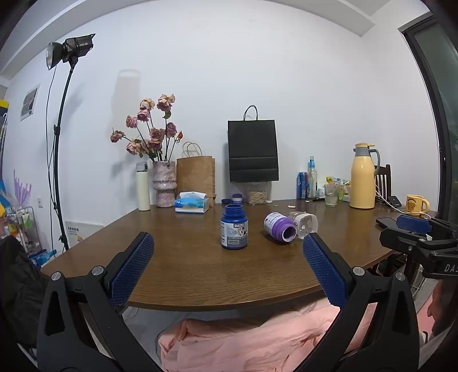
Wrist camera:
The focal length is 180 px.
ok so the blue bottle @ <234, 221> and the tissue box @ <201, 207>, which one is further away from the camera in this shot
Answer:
the tissue box
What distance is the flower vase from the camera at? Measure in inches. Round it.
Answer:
33 in
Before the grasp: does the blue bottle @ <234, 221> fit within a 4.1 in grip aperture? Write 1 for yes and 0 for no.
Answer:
1
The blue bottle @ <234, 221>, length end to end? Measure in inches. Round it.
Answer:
4 in
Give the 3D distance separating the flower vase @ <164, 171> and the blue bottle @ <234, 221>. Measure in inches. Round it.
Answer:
23 in
